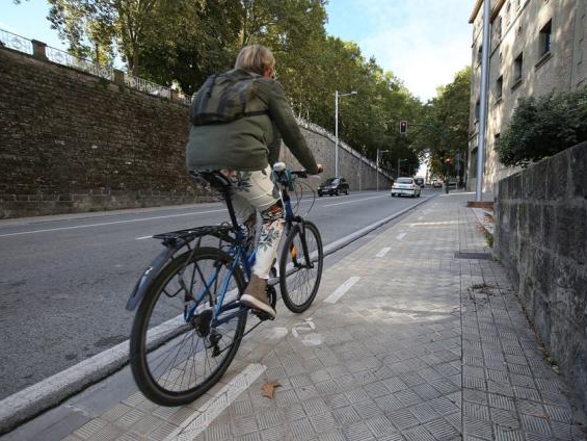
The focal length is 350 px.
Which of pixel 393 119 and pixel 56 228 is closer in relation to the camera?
pixel 56 228

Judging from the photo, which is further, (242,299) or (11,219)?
(11,219)

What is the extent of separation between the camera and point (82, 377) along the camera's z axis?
2.14 meters

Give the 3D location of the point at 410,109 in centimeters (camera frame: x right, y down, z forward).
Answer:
(2253, -2114, 6569)

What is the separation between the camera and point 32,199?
542 inches

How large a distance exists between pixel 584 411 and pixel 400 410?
891mm

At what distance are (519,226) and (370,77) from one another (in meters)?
56.0

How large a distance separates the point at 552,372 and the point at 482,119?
13.2 metres

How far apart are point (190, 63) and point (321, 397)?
2887 cm

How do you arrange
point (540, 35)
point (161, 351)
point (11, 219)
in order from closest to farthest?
1. point (161, 351)
2. point (11, 219)
3. point (540, 35)

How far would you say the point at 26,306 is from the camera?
341 centimetres

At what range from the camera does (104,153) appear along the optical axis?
1669 cm

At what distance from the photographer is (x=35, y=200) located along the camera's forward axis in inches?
546

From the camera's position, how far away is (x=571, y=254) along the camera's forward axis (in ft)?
6.36

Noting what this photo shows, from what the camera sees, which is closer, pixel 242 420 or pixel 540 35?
pixel 242 420

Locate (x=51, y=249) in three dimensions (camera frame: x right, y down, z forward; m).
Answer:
(-4.09, 0.48, 6.14)

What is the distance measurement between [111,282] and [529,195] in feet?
14.7

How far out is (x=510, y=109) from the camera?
1871 centimetres

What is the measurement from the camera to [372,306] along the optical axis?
337cm

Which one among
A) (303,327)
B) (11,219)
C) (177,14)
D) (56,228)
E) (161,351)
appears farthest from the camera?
(177,14)

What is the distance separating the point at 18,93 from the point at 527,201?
16888 millimetres

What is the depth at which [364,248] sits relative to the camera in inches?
255

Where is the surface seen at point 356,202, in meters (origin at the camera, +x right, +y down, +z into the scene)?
(3.53, -1.00, 19.13)
